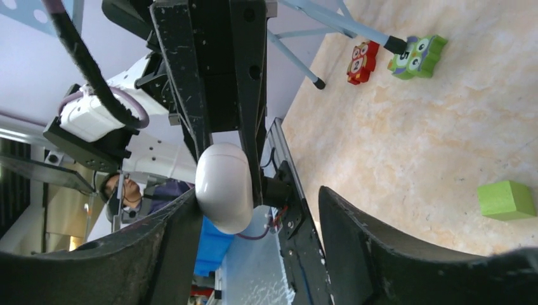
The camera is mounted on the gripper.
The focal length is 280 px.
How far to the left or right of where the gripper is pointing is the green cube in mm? 188 right
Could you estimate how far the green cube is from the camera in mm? 211
